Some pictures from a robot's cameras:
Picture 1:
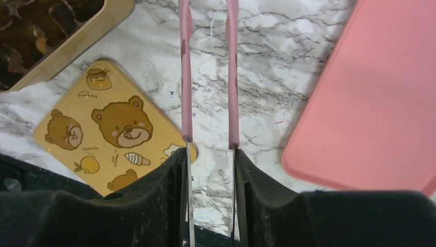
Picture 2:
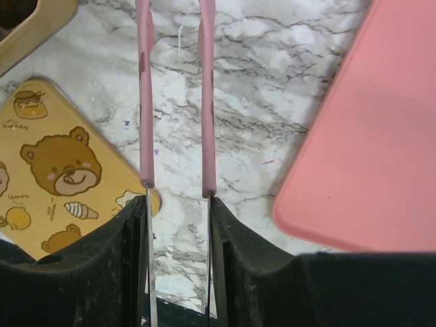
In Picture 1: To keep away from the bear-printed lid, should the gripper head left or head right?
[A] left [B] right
[B]
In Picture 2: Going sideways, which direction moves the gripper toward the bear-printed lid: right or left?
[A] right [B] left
[B]
